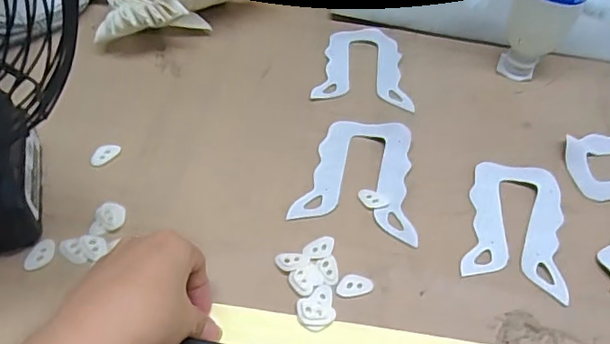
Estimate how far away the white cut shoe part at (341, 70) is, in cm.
55.9
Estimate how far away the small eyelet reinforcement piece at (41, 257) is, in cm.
38.5
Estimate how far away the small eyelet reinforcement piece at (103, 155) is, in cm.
45.1
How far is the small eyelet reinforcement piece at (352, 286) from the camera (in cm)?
38.2
